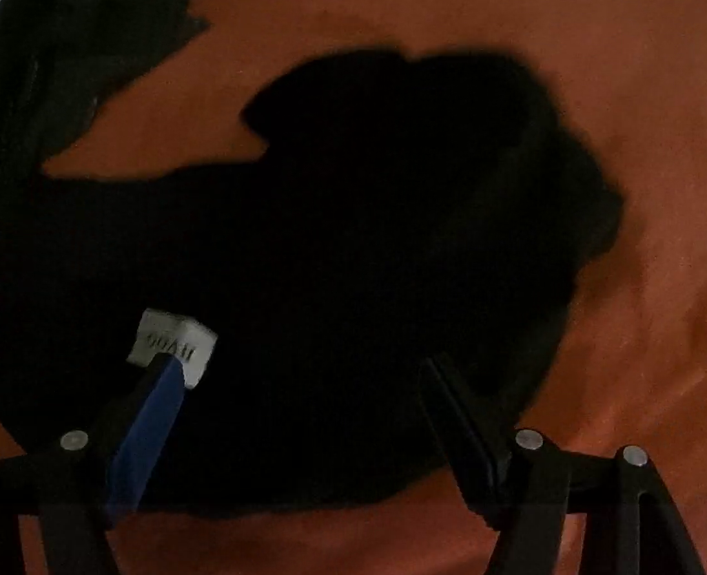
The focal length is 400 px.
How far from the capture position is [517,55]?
347 mm

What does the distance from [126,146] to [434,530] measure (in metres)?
0.436

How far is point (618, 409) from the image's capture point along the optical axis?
223 millimetres

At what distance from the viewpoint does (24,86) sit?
0.337 meters

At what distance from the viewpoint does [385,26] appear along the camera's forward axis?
383 millimetres

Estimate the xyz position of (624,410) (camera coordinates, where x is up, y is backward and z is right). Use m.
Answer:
(-0.089, -0.222, 0.193)

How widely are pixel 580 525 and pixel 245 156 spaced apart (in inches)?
15.24

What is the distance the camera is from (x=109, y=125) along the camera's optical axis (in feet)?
1.210

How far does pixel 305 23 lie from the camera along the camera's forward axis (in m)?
0.400

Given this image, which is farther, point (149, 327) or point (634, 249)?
point (634, 249)

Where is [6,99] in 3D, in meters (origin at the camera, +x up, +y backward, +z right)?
(0.244, -0.332, -0.457)

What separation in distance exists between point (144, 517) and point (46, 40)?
2.010 feet

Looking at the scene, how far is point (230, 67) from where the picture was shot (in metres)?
0.380

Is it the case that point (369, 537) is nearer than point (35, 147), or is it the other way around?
point (369, 537)

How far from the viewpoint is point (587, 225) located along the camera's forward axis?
25.7cm

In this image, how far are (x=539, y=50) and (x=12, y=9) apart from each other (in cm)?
74.0

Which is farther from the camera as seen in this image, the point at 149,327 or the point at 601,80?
the point at 601,80

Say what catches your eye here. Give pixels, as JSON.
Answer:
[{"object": "black garment", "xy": [335, 205]}, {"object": "orange bed", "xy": [658, 88]}]
